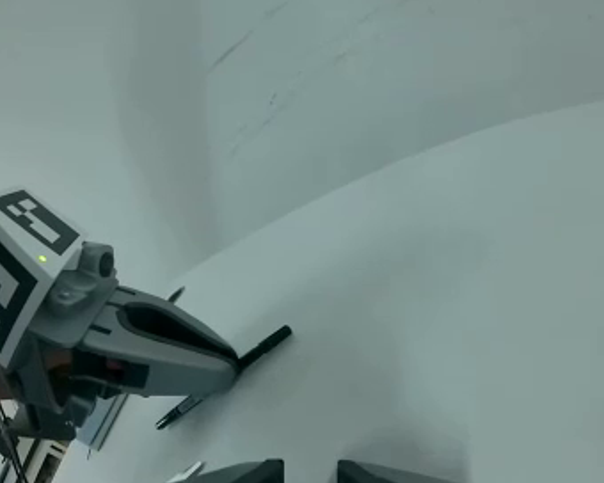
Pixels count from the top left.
Query: Could you check which is nearer to the camera, the spot at pixel (256,416) or the spot at pixel (233,379)?
Result: The spot at pixel (256,416) is the nearer one.
Query: closer to camera: the spot at pixel (530,325) or the spot at pixel (153,304)?
Result: Going with the spot at pixel (530,325).
Query: Is it the case that the spot at pixel (304,77) lies farther from the camera than the spot at pixel (468,194)?
Result: Yes.
Query: How far from the camera would you say the spot at pixel (384,91) is?
Result: Around 48.9 cm.
Query: What is the Euclidean distance between the spot at pixel (468,194) and the spot at pixel (233,379)?
Result: Straight line: 24.0 cm.
Query: Report the point-to-point distance between the spot at pixel (256,416) and the spot at pixel (153,304).
Result: My estimate is 11.9 cm.
